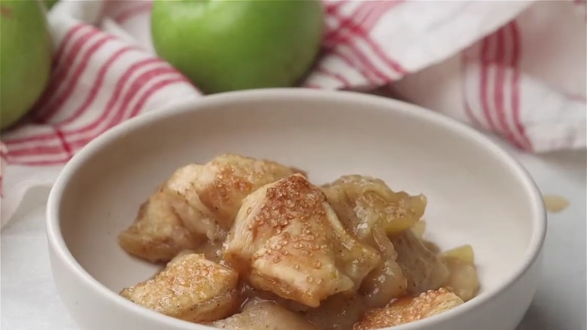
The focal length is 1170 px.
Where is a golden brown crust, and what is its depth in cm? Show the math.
Pixel: (296, 243)
Edge pixels: (238, 213), (360, 279)
Size in the image = √((360 − 238)² + (279 − 213)²) = 139 px
True size ≈ 4.5 cm
Depth = focal length × true size / size in the image = 1170 × 4.5 / 139 = 37.9 cm
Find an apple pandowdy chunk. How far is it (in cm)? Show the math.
Pixel: (197, 205)
Edge pixels: (123, 249), (271, 161)
Size in the image = √((271 − 123)² + (249 − 161)²) = 172 px
True size ≈ 6.1 cm
Depth = focal length × true size / size in the image = 1170 × 6.1 / 172 = 41.5 cm
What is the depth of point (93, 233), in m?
0.420
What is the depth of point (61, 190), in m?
0.400
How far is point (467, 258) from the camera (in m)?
0.416
